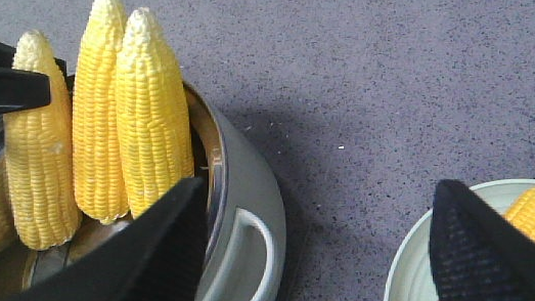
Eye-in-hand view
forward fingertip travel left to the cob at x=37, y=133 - 23 cm
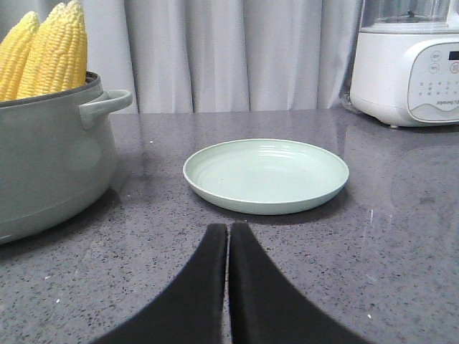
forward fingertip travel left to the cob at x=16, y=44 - 35 cm
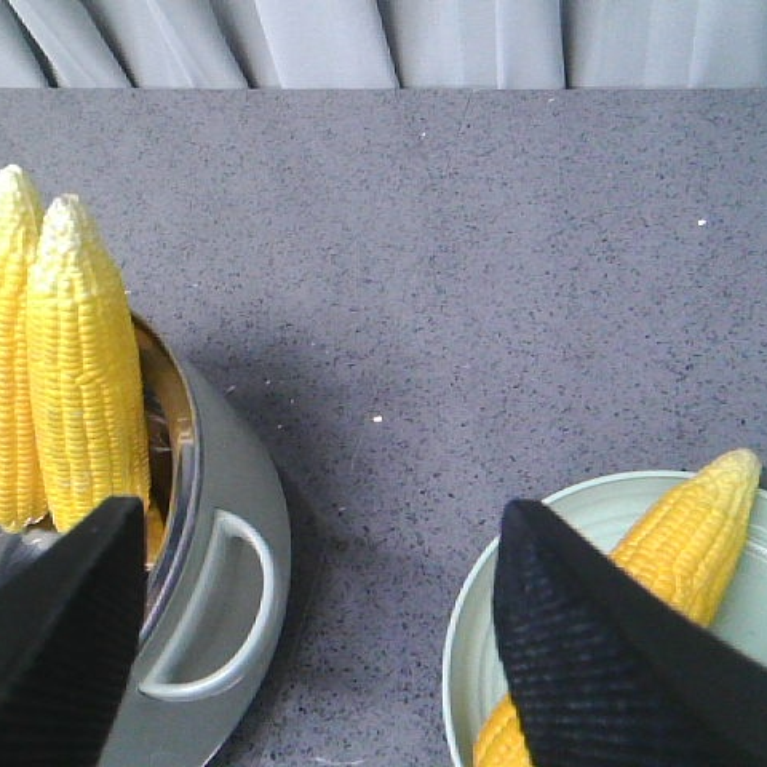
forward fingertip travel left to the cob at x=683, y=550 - 17 cm
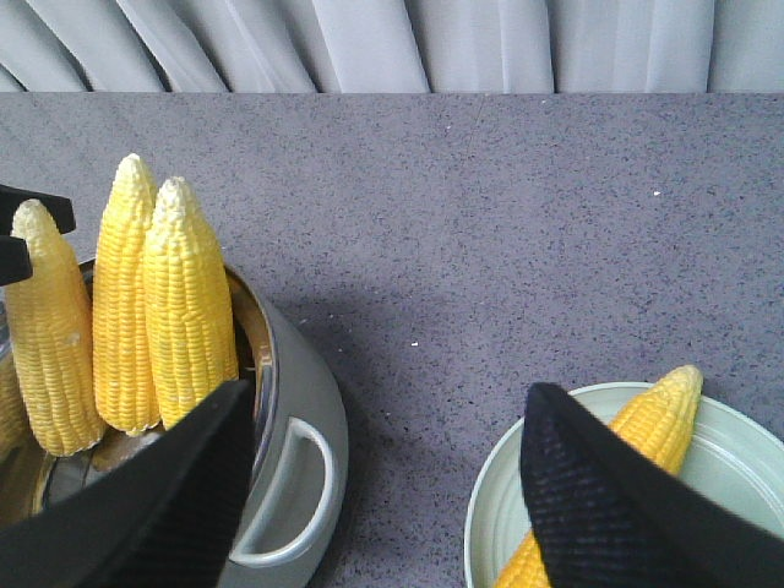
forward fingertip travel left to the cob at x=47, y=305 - 23 cm
